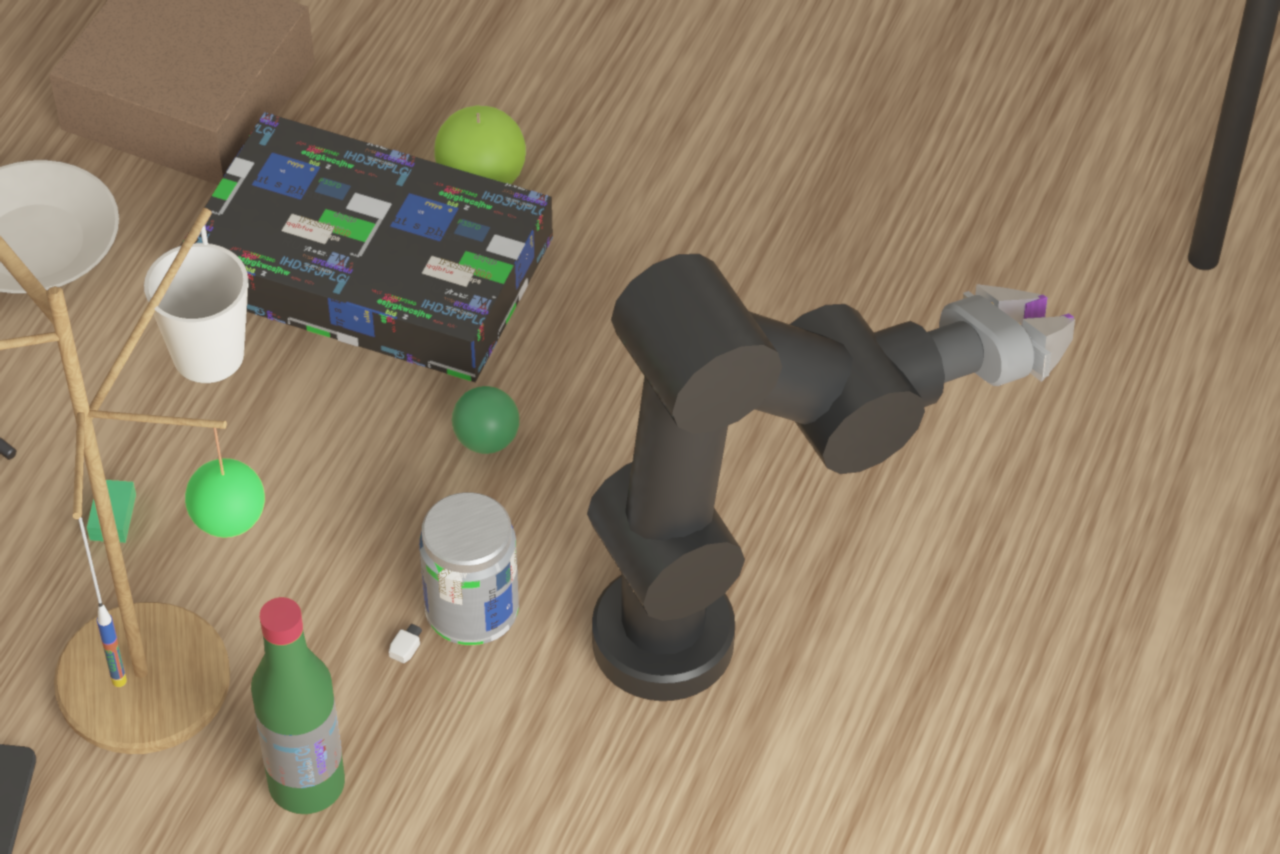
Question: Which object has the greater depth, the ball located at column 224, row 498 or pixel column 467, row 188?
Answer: Pixel column 467, row 188.

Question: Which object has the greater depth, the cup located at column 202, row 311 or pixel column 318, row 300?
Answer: Pixel column 318, row 300.

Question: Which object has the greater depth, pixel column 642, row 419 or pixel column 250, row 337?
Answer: Pixel column 250, row 337.

